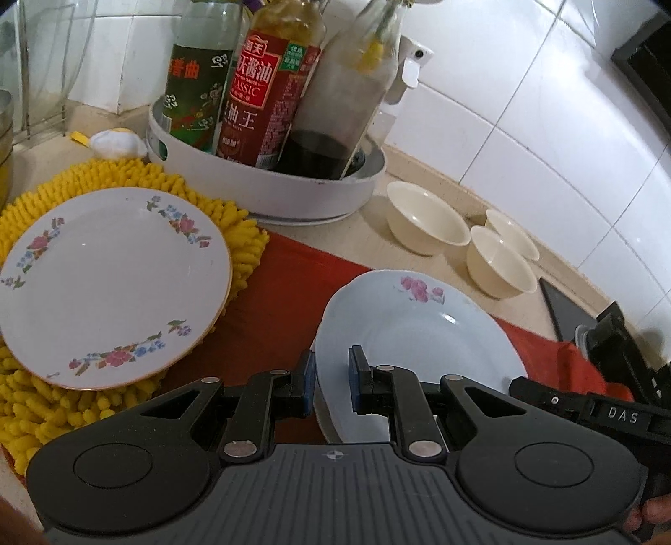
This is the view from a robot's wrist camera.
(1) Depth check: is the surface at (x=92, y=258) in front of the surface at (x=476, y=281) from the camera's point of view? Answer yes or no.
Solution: yes
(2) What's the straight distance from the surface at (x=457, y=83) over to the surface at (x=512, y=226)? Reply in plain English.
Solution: 0.262 metres
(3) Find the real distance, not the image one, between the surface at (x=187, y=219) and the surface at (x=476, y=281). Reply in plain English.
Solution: Around 0.331 metres, point to point.
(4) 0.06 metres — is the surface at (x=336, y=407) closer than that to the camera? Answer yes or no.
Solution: no
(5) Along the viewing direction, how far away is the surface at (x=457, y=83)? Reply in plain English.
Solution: Looks like 0.397 metres.
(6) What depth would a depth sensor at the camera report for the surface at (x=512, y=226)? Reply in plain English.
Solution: Maybe 0.486 metres.
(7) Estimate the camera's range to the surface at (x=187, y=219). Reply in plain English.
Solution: That's 0.220 metres.
